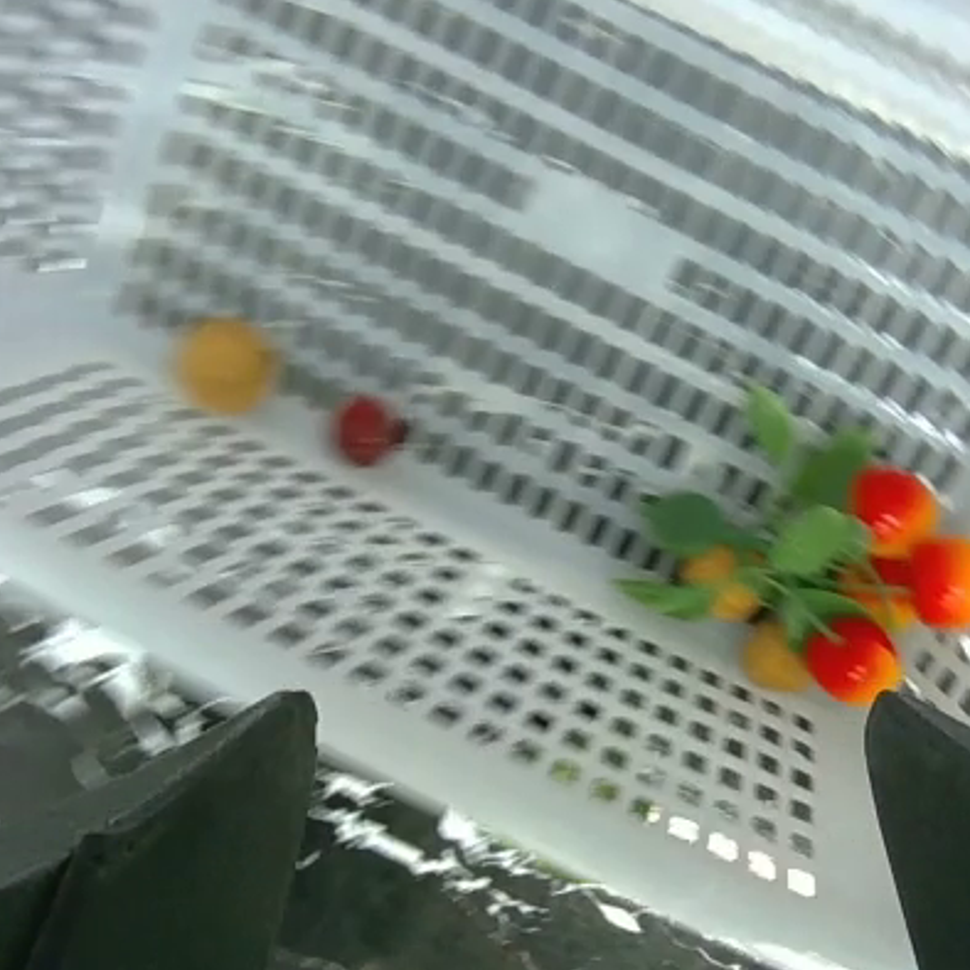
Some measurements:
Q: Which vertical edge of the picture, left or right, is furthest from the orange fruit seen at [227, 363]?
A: right
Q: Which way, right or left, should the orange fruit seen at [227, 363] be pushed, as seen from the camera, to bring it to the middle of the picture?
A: right
